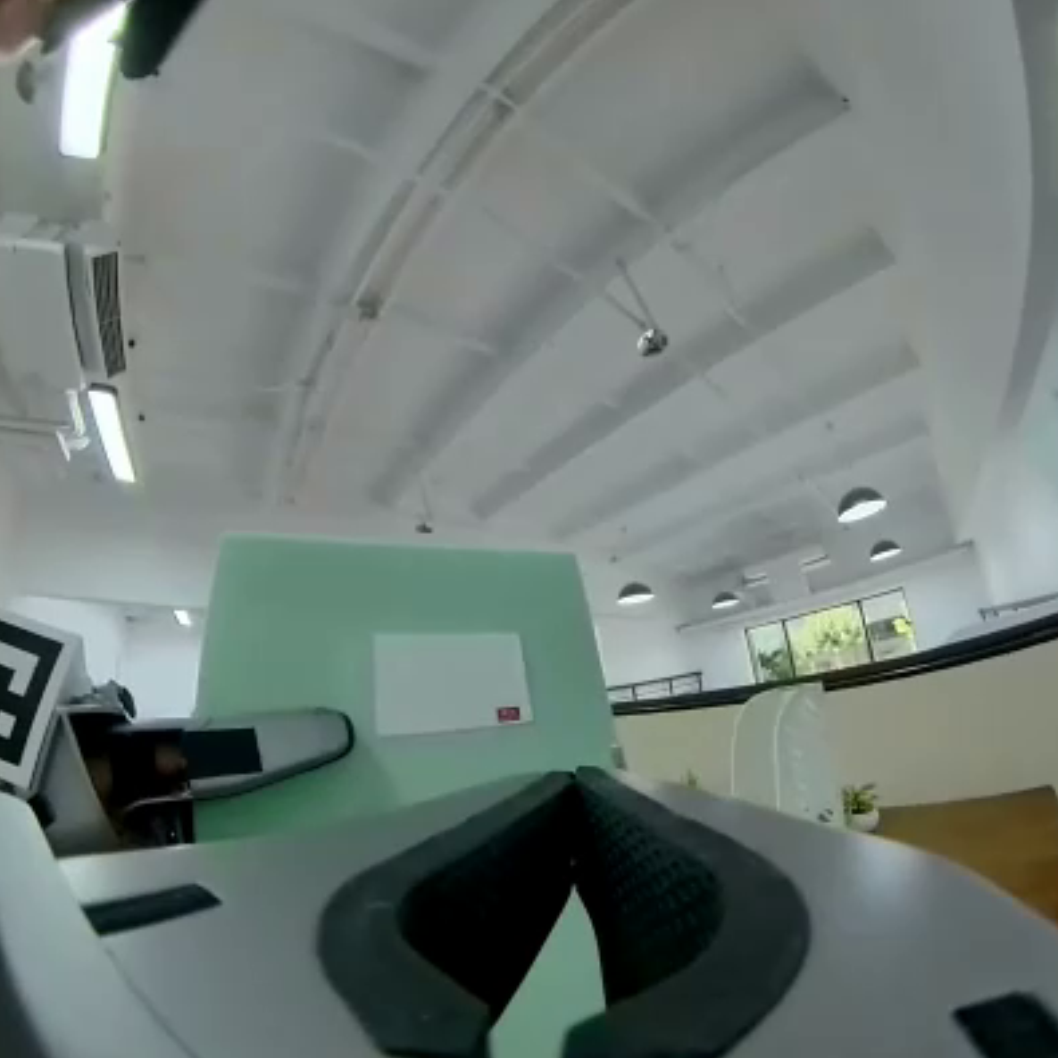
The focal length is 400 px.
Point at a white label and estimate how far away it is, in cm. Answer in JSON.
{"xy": [448, 687], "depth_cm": 22.3}
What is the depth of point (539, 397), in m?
3.510
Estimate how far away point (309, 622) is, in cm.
19.5
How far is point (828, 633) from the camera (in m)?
5.896
